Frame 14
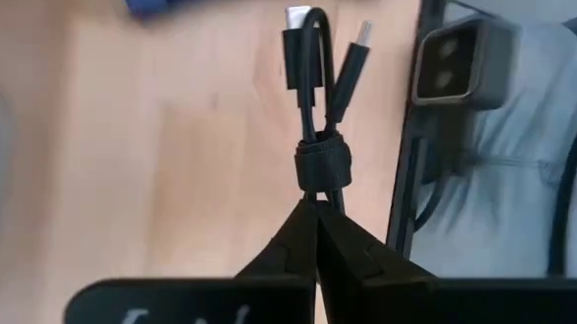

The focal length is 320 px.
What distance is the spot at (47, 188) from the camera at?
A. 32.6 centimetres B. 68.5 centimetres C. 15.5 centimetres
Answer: C
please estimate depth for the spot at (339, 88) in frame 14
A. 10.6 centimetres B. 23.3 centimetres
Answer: A
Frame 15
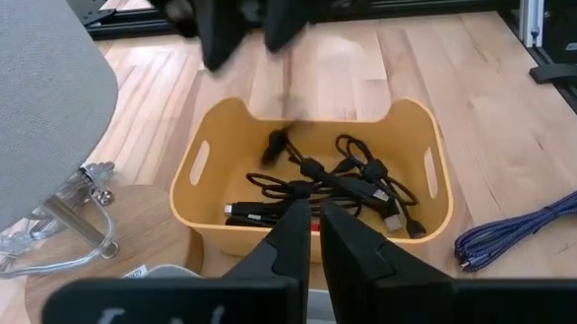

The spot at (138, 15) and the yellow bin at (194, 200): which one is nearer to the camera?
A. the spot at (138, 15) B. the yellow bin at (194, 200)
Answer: B
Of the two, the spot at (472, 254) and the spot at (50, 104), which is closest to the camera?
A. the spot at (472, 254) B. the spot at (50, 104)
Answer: B
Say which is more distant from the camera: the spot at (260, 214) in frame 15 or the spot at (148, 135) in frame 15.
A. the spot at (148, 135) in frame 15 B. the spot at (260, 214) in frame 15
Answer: A
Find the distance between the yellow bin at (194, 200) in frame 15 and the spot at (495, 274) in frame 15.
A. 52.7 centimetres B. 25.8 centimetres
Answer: B
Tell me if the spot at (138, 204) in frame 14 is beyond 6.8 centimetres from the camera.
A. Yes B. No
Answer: A
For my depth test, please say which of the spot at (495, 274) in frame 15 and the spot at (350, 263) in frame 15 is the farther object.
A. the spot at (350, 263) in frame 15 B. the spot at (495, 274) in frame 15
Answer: B
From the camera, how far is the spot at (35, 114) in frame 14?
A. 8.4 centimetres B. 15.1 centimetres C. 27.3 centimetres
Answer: B
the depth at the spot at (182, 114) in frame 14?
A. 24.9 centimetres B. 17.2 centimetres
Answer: B
